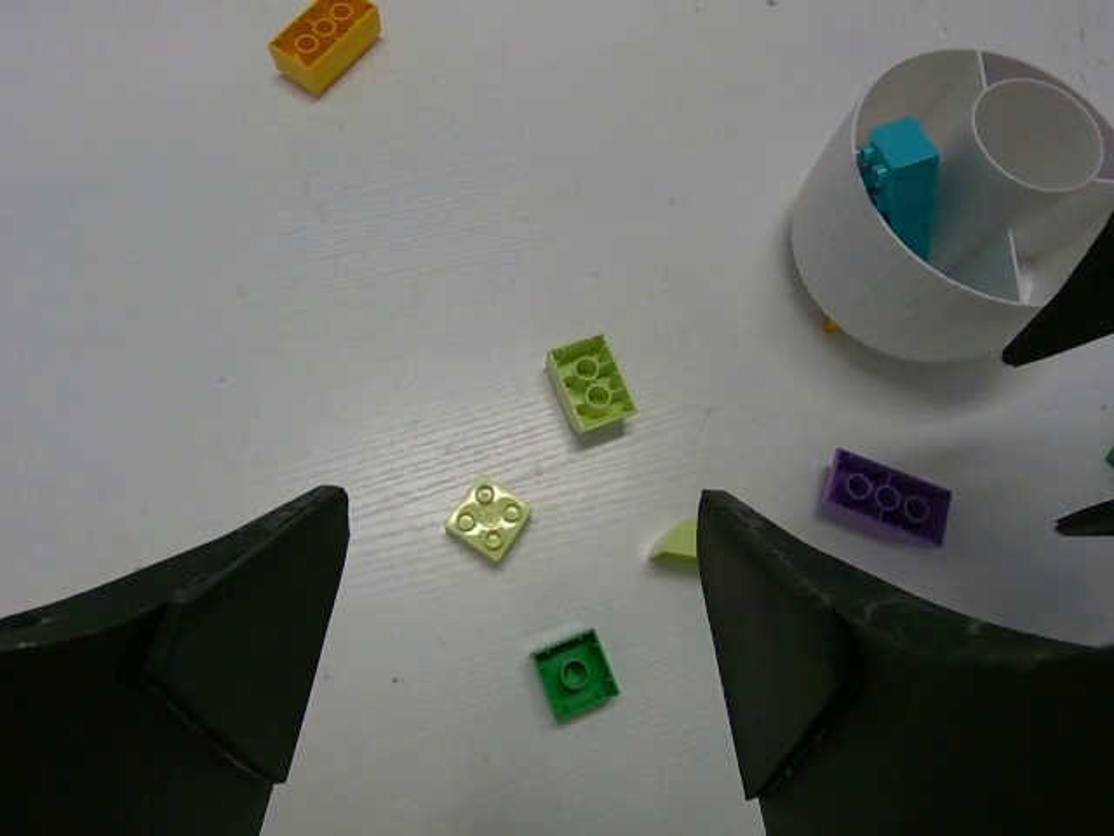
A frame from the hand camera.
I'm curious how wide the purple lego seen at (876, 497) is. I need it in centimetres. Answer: About 3.5 cm.
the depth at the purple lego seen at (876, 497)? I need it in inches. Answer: About 13.7 in.
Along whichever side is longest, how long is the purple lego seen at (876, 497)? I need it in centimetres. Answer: About 6.6 cm.
